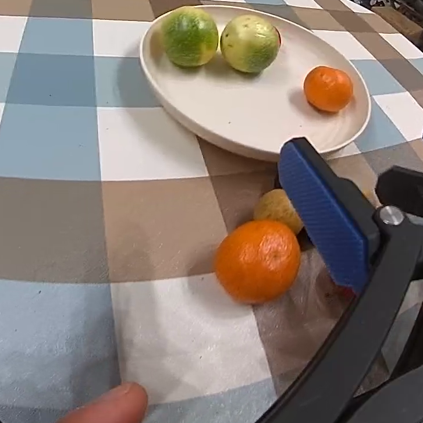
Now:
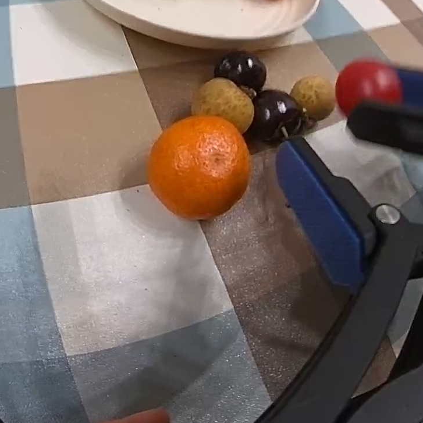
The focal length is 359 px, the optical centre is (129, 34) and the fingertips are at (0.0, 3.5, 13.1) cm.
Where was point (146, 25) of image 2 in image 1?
[219, 138]
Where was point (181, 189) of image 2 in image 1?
[243, 279]
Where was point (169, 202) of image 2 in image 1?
[231, 288]
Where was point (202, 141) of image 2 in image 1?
[265, 240]
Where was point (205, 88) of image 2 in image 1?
[267, 197]
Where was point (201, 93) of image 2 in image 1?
[263, 202]
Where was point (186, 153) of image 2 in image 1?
[251, 249]
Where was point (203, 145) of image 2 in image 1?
[266, 244]
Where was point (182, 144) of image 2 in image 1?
[248, 242]
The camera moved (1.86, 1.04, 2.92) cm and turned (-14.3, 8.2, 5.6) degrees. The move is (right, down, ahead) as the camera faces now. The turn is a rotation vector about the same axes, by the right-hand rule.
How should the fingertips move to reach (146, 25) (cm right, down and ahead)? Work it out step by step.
Match in image 1: (219, 138)
Lens distortion: too large to triangulate
Depth ≈ 18.4 cm
Right of the camera = (x - centre x) × depth / focal length = (146 - 129) × 18.4 / 359 = 0.9 cm
Down from the camera = (y - centre y) × depth / focal length = (25 - 34) × 18.4 / 359 = -0.5 cm
From the fingertips = (right, down, depth) - fingertips = (0.9, -0.5, 18.4) - (0.0, 3.5, 13.1) = (0.9, -4.0, 5.3) cm
Between the fingers? no
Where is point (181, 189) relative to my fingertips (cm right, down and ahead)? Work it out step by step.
Match in image 1: (243, 279)
Lens distortion: too large to triangulate
Depth ≈ 11.6 cm
Right of the camera ≈ 1.8 cm
Down from the camera ≈ 5.5 cm
From the fingertips = (right, down, depth) - fingertips = (1.8, 5.5, 11.6) - (0.0, 3.5, 13.1) = (1.8, 2.0, -1.5) cm
Between the fingers? maybe
